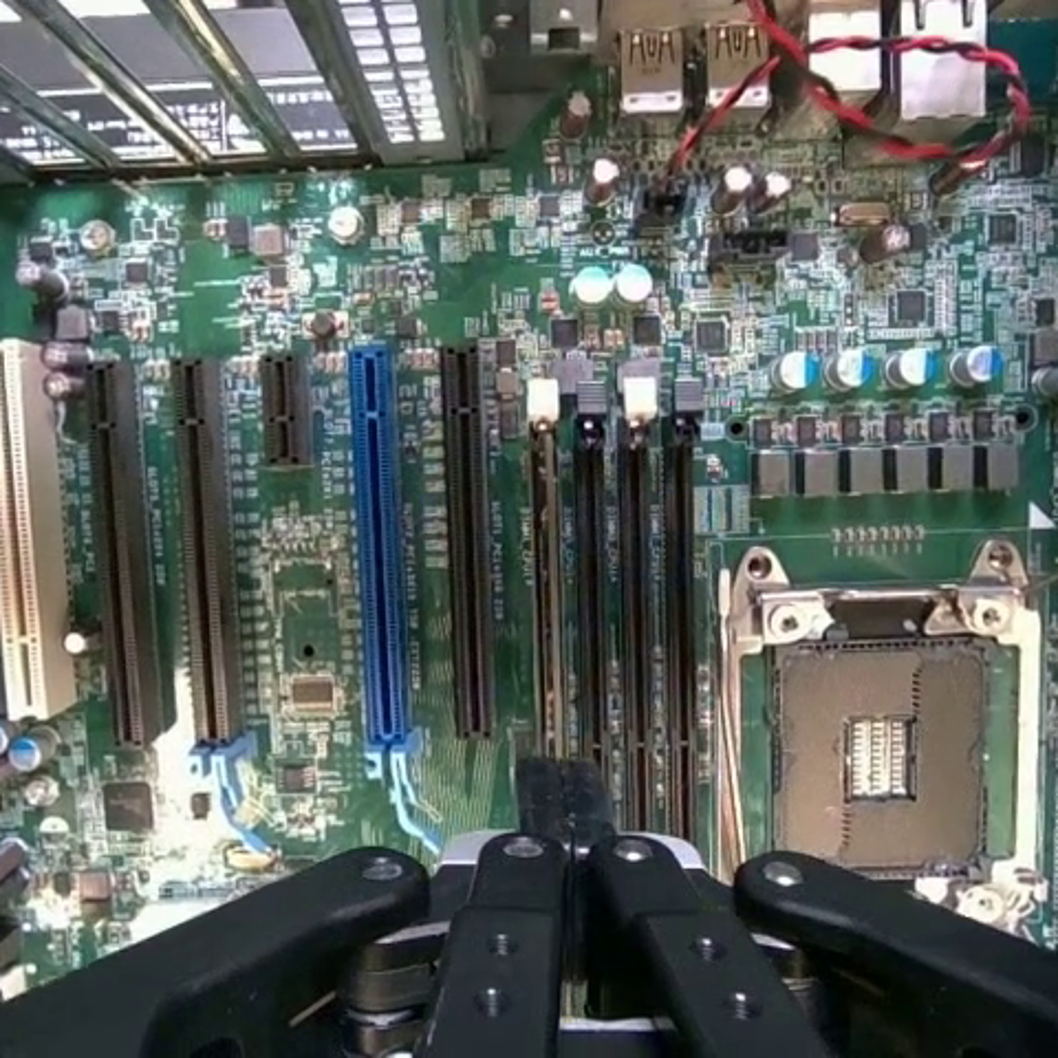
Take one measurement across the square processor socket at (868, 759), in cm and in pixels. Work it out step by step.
Real size ≈ 4.8 cm
Edges: (779, 759), (981, 759)
Size in pixels = 981 − 779 = 202 px
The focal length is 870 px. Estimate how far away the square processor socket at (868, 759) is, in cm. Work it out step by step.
Distance from the camera = focal length × real size ÷ size in pixels = 870 × 4.8 ÷ 202 = 20.7 cm
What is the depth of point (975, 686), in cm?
20.3
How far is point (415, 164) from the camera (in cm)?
19.6
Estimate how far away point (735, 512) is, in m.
0.201
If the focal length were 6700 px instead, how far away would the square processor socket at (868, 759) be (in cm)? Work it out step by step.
Distance from the camera = focal length × real size ÷ size in pixels = 6700 × 4.8 ÷ 202 = 159.2 cm
